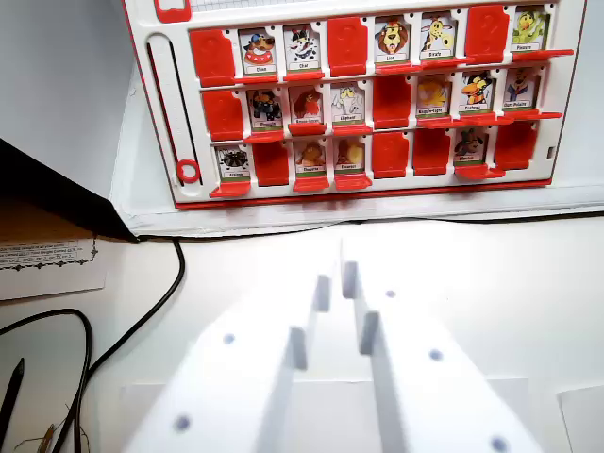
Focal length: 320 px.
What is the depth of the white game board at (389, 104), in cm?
24.2
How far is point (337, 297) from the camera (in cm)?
26.8
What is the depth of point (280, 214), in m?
0.284
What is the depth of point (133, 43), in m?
0.233
